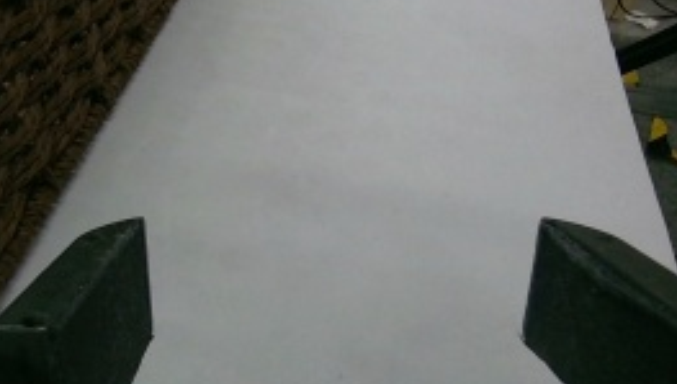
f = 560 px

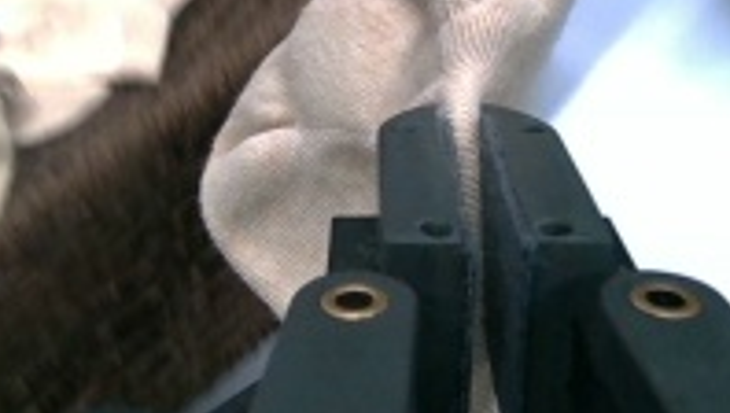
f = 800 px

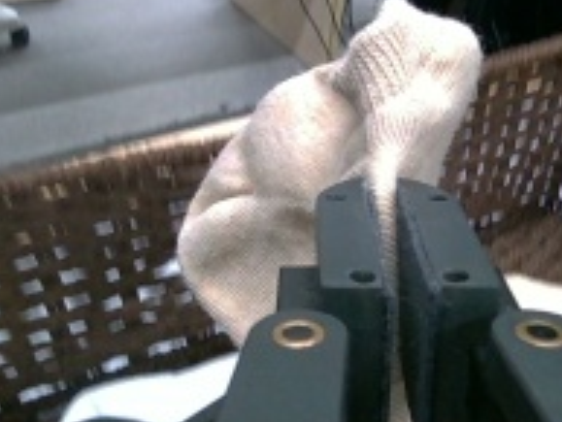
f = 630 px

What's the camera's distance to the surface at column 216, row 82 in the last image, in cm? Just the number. 167.0
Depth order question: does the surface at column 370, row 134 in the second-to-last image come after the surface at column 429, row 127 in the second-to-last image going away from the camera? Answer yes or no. yes
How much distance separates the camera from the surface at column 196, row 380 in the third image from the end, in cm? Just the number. 15.1
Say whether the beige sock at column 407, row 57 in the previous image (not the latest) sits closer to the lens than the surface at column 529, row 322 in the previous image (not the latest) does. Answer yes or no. no
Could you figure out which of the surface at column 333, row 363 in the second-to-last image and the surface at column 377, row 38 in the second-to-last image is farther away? surface at column 377, row 38 in the second-to-last image
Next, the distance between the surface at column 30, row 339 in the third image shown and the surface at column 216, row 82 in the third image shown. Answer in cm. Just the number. 148.3
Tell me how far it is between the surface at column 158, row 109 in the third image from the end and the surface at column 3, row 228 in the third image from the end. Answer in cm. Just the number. 8.4
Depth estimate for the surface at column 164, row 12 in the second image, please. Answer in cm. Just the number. 33.7
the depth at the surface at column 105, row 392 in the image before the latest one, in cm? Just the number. 20.2
